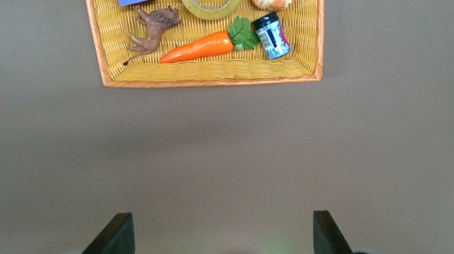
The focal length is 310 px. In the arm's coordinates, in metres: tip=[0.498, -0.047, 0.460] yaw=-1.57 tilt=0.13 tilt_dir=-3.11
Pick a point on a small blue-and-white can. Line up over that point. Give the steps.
Small blue-and-white can: pixel (272, 35)
Where the gripper would land: (235, 85)
Gap right in the image ≈ 0.066 m
Gap up in the image ≈ 0.089 m
Image right, in the arm's axes = (cos(yaw), sin(yaw)) = (cos(-1.57), sin(-1.57)) = (0.001, -1.000)
Image up, in the arm's axes = (-sin(yaw), cos(yaw)) = (1.000, 0.001)
Move = gap right × image right + gap up × image up = 0.066 × (0.001, -1.000) + 0.089 × (1.000, 0.001) = (0.089, -0.066) m
Goal = tip + move = (0.498, -0.047) + (0.089, -0.066) = (0.587, -0.113) m
Distance to move = √(0.089² + (-0.066)²) = 0.111 m
Lined up before the move (within 0.02 m)? 0.111 ≥ 0.02, so no
